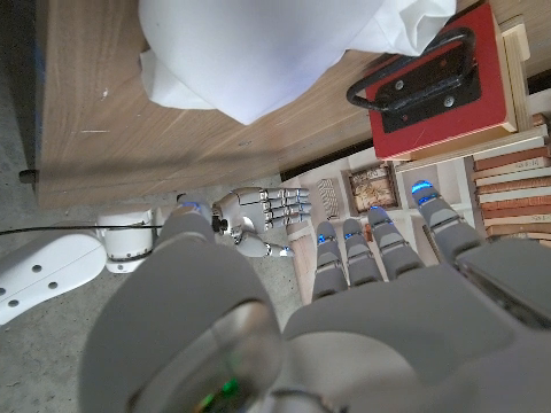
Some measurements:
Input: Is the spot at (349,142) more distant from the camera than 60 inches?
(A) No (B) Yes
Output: (A) No
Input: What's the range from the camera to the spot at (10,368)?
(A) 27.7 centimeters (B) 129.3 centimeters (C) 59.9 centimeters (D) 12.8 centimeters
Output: (C) 59.9 centimeters
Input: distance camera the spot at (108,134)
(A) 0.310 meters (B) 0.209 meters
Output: (A) 0.310 meters
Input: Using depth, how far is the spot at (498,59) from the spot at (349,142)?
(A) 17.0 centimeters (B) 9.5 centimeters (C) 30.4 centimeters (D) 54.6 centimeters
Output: (D) 54.6 centimeters
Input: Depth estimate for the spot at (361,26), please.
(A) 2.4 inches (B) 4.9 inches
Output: (B) 4.9 inches
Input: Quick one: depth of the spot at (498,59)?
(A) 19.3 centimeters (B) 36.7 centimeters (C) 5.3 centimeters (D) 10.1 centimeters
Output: (A) 19.3 centimeters
